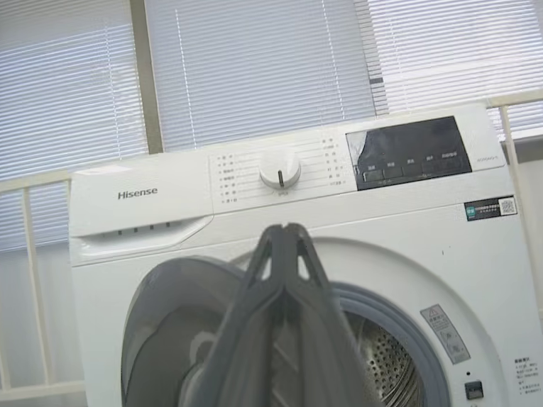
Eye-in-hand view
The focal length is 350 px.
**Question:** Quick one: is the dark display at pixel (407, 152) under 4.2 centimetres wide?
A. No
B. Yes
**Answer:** A.

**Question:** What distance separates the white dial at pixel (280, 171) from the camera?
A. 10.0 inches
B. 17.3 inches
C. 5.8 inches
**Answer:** B.

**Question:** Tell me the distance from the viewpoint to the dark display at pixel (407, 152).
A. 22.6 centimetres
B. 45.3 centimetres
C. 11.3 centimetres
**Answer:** B.

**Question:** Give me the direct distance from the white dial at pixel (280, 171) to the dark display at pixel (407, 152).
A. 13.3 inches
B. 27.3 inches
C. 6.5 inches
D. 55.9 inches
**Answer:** C.

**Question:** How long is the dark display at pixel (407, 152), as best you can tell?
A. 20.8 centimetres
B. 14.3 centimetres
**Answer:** B.

